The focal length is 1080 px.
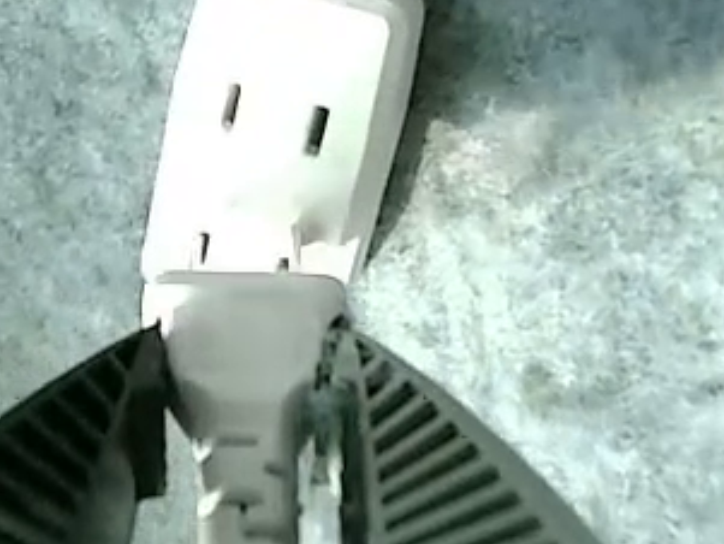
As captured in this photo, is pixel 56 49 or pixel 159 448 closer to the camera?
pixel 159 448

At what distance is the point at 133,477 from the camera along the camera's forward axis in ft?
0.362

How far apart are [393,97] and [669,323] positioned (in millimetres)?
52

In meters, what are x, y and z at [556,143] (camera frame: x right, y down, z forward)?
(0.026, -0.017, 0.149)

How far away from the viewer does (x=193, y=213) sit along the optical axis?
143mm

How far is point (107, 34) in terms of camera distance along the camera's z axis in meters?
0.157

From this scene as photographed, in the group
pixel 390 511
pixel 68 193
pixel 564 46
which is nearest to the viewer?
pixel 390 511

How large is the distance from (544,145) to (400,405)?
0.174ft

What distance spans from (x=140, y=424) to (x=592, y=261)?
0.072 meters

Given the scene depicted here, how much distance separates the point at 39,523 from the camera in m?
0.092

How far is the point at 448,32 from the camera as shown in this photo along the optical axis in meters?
0.146

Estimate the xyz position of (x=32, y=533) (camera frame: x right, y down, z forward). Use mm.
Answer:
(-28, 22, 91)

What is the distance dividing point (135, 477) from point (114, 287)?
70mm

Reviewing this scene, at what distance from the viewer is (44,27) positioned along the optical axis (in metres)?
0.159

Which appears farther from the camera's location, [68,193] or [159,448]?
[68,193]

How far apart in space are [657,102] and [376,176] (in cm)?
3.7

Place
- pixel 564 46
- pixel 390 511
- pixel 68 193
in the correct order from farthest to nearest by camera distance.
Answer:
1. pixel 68 193
2. pixel 564 46
3. pixel 390 511

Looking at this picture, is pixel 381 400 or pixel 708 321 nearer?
pixel 381 400

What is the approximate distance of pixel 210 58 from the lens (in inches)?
5.30

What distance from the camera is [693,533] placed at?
0.171m

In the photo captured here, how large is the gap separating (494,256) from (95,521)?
7.9 cm

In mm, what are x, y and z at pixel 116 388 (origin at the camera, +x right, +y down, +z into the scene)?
(-26, 12, 113)

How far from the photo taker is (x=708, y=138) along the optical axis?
0.476 feet
